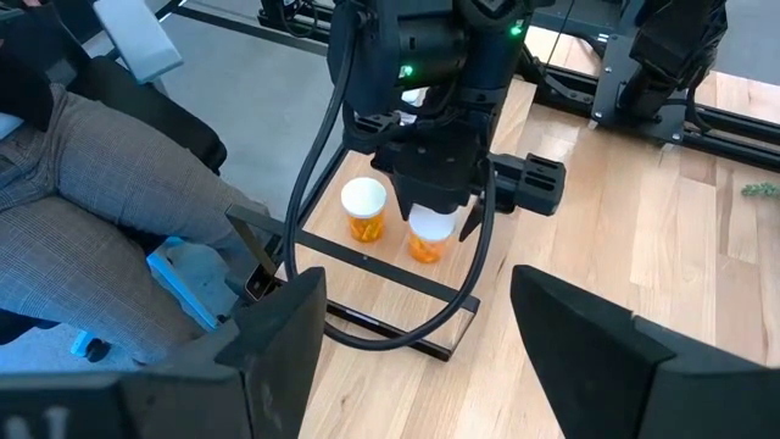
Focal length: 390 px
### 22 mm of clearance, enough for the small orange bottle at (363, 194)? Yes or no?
no

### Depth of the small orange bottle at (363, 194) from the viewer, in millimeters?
The small orange bottle at (363, 194) sits about 391 mm away.

